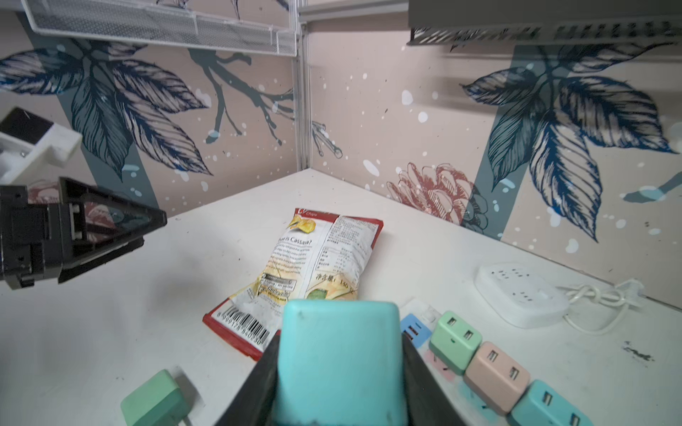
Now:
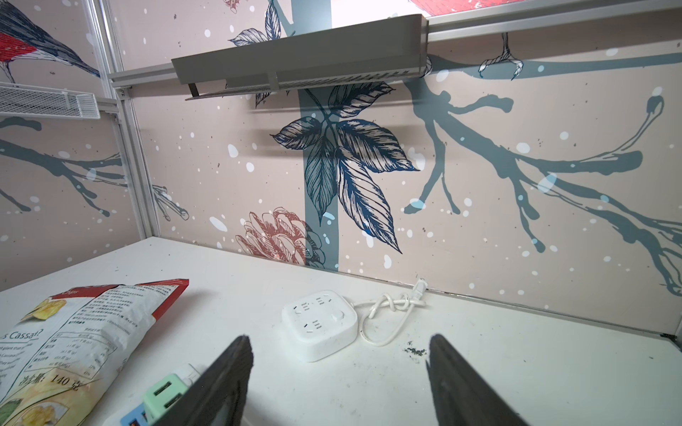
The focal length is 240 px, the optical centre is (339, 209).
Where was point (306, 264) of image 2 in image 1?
[461, 225]
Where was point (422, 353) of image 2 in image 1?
[648, 358]
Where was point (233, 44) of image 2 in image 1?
out of view
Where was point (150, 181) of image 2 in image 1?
[311, 117]
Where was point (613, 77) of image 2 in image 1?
out of view
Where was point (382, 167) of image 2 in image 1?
[612, 141]
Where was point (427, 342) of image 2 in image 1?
[651, 349]
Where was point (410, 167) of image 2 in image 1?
[663, 147]
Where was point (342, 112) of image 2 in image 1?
[578, 65]
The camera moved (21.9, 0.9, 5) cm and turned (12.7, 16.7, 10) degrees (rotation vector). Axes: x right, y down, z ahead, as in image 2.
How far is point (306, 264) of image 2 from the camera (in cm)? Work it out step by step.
Same point in image 1: (461, 225)
Lens distortion: small
With the camera's turn undone = (461, 225) rotated by (-12.7, -16.7, -10) degrees = (390, 261)
Disparity in x = 390 - 306 = 84 px
Pixels from centre = 390 - 339 = 51 px
Depth = (focal length * move right - pixels from centre * move ahead) / disparity = (240 * 21.9 - 51 * 5) / 84 = (5256 - 255) / 84 = 5001 / 84 = 59.5 cm
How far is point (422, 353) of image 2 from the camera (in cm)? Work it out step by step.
Same point in image 1: (648, 358)
Lens distortion: small, but non-square pixels can throw off triangulation
Estimated depth ~ 32.4 cm
